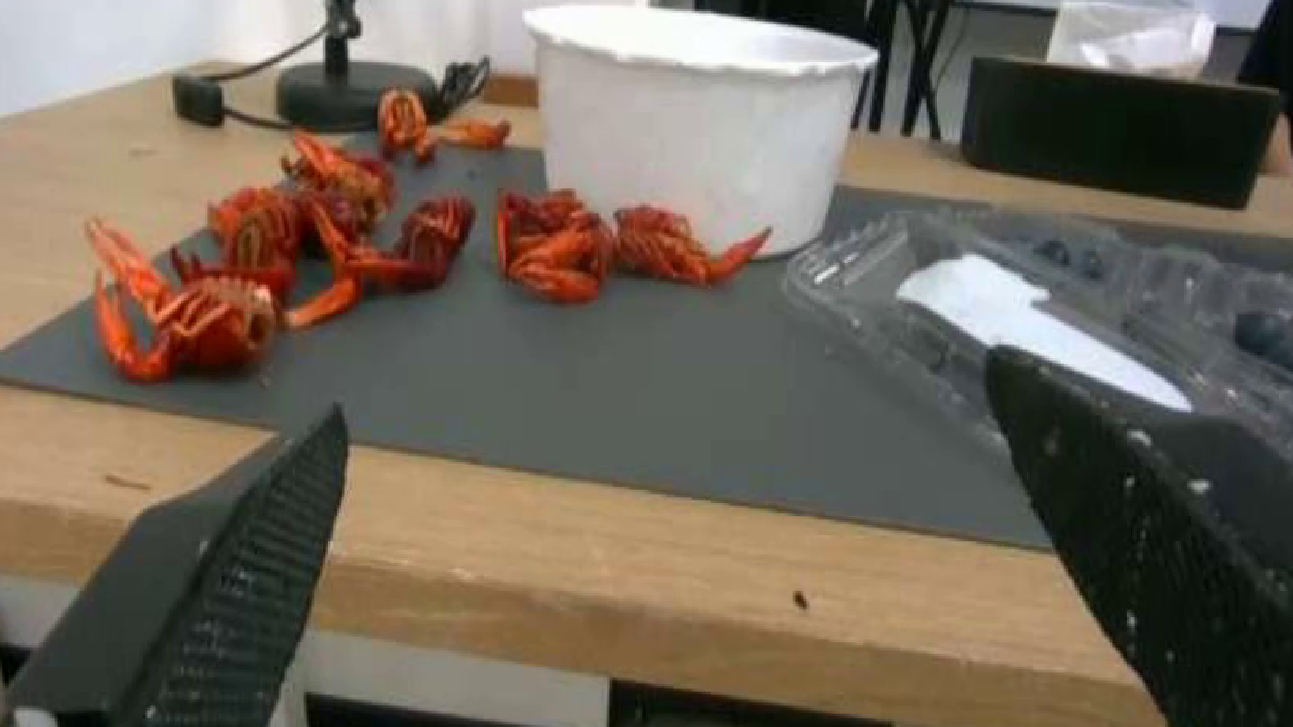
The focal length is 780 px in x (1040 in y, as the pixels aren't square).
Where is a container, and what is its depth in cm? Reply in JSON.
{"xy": [700, 115], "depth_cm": 40.8}
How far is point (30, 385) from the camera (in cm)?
29.5
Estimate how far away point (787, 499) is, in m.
0.271
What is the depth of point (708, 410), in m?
0.316
